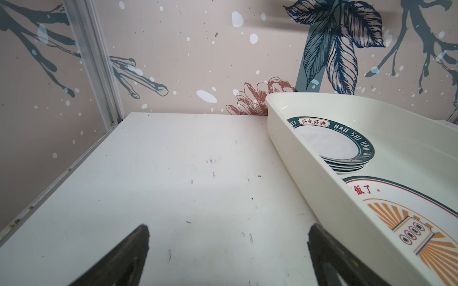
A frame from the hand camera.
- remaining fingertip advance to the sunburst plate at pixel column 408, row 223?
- 3.3 inches
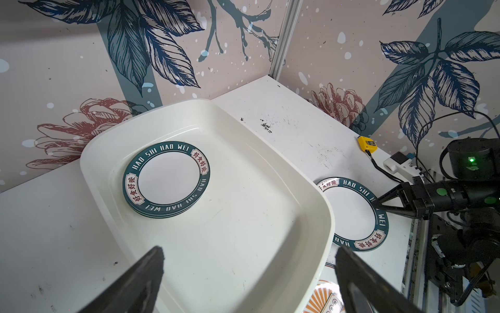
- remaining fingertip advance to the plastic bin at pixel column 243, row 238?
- 7.5 inches
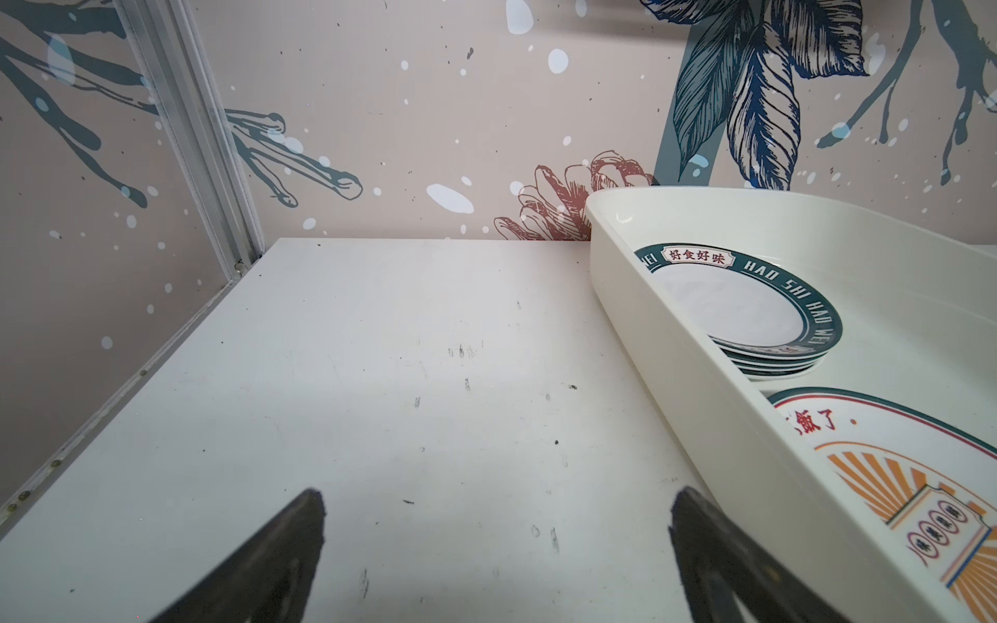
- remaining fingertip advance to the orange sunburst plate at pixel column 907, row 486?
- 3.0 inches
